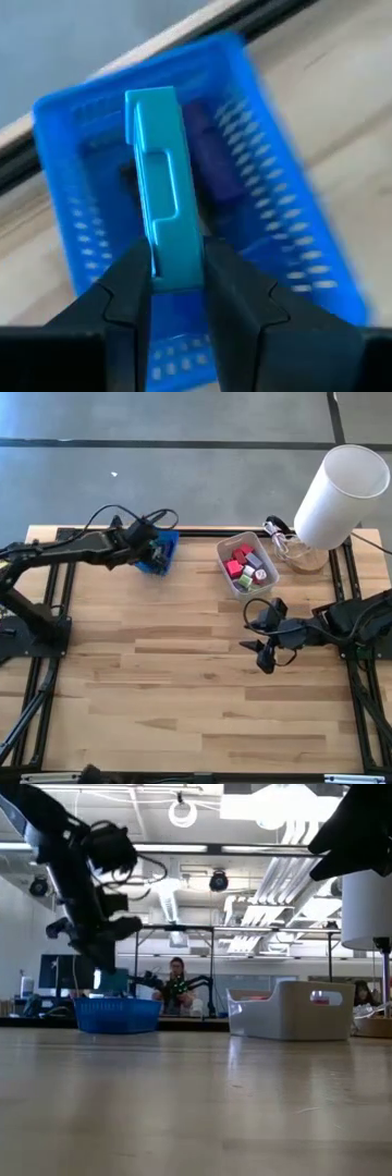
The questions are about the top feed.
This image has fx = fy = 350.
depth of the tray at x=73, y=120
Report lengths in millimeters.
196 millimeters.
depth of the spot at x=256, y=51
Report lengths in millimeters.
254 millimeters.
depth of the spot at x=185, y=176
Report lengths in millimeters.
105 millimeters.
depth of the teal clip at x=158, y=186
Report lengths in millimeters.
103 millimeters.
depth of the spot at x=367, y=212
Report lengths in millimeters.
221 millimeters.
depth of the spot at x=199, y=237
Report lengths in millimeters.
101 millimeters.
